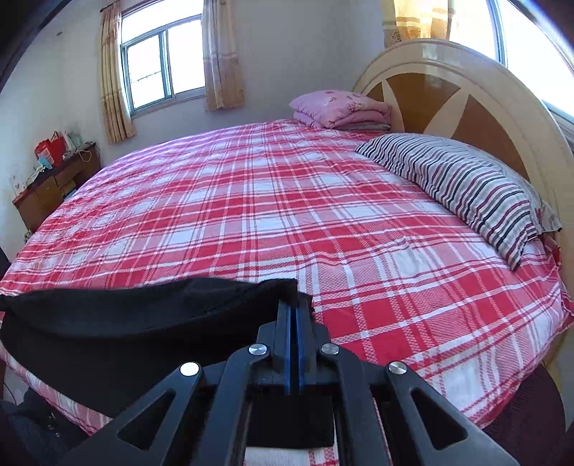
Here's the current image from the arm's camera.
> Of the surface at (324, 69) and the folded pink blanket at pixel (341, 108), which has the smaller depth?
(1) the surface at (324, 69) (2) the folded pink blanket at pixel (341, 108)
2
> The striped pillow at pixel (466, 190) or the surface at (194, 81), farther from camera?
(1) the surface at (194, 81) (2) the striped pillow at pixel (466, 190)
1
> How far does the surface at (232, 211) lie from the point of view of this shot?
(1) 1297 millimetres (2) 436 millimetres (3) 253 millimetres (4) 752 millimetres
2
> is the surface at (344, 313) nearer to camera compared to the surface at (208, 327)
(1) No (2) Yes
1
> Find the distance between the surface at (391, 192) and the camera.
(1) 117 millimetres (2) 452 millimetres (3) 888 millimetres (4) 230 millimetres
2
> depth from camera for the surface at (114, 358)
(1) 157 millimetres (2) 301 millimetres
1
